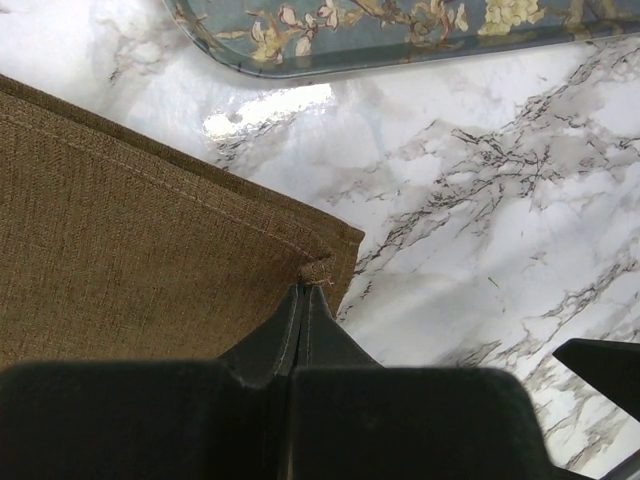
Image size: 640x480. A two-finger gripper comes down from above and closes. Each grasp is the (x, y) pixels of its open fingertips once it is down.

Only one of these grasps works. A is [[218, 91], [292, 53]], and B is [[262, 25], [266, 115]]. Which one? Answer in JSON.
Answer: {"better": "B", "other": "slips"}

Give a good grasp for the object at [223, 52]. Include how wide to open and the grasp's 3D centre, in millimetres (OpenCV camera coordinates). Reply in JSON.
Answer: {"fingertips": [[250, 105], [261, 38]], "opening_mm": 29, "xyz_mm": [-30, -78, 177]}

